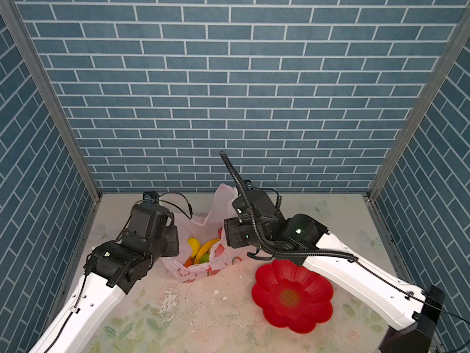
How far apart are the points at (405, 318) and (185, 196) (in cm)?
45.7
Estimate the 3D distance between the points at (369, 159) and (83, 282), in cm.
110.1
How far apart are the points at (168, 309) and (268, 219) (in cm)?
54.0
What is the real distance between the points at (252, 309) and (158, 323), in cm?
29.3
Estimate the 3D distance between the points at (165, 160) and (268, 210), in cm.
71.4
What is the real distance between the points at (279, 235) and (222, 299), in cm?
50.0
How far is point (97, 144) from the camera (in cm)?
108.5
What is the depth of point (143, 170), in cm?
118.2
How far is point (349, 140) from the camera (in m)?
1.07
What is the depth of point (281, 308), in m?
0.93
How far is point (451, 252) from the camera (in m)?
0.85
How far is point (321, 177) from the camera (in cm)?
120.8
